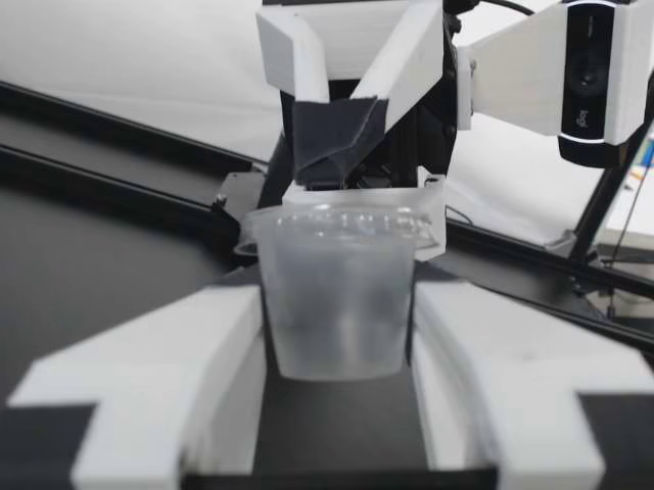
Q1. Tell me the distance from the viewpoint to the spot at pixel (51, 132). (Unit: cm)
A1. 66.0 cm

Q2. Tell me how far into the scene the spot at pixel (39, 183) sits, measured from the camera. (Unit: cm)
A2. 54.8 cm

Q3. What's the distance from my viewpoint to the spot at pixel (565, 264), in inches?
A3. 30.3 in

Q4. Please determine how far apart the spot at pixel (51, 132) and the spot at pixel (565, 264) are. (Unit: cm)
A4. 58.4 cm

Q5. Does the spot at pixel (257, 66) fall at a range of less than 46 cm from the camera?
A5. No

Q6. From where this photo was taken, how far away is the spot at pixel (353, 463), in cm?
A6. 36.4 cm

